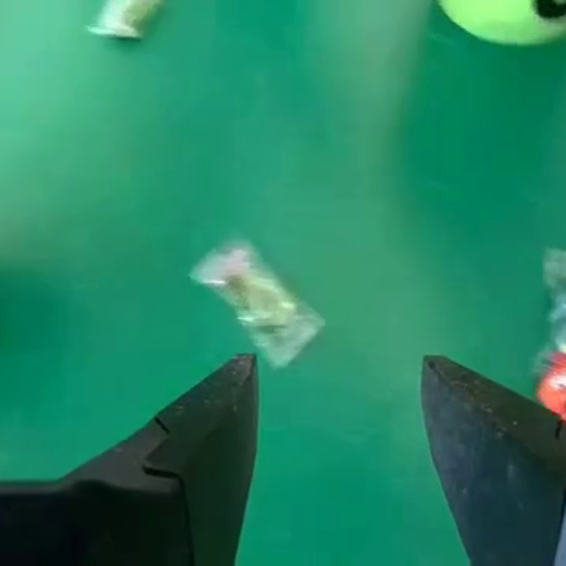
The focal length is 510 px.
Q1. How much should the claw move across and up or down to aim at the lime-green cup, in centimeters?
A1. 13 centimeters to the right; 10 centimeters up

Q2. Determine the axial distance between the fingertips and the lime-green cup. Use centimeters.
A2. 26 centimeters

